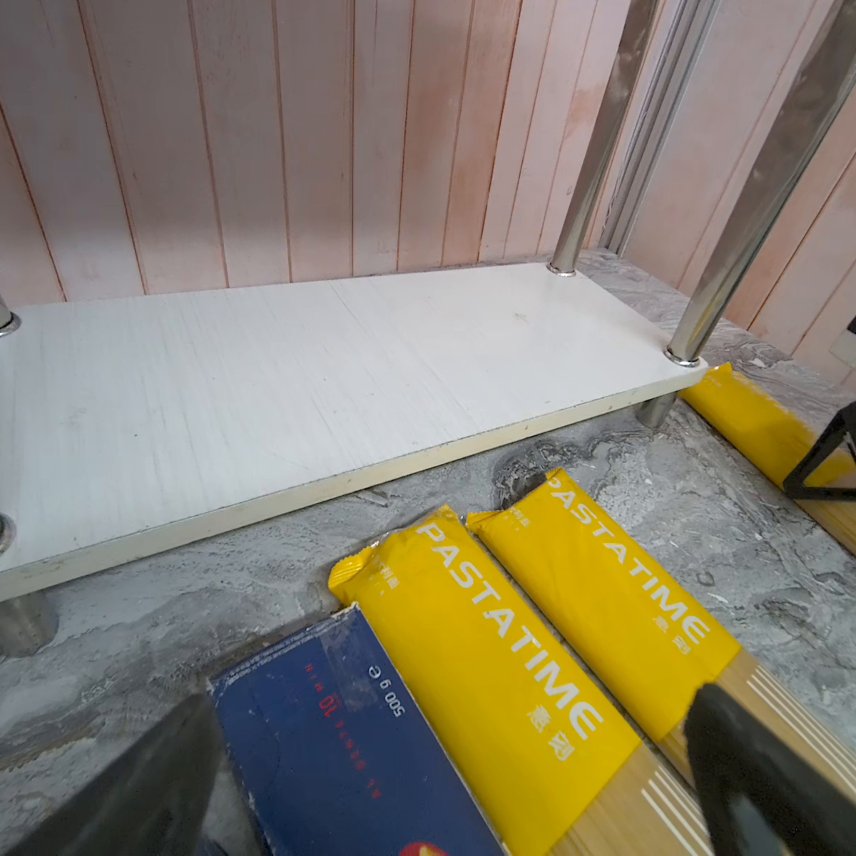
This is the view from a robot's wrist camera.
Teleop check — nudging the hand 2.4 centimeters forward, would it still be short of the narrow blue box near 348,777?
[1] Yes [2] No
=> [1] Yes
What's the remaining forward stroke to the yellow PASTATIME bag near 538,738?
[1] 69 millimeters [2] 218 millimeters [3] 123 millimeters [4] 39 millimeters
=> [1] 69 millimeters
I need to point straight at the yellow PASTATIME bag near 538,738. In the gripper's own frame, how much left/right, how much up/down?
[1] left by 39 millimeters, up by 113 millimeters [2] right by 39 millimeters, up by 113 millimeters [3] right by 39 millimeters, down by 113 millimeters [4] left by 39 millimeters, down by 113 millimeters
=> [3] right by 39 millimeters, down by 113 millimeters
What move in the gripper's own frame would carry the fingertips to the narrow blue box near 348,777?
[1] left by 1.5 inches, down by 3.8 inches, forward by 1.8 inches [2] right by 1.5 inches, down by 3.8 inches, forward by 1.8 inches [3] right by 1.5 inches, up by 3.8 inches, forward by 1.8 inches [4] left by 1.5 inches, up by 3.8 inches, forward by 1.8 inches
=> [1] left by 1.5 inches, down by 3.8 inches, forward by 1.8 inches
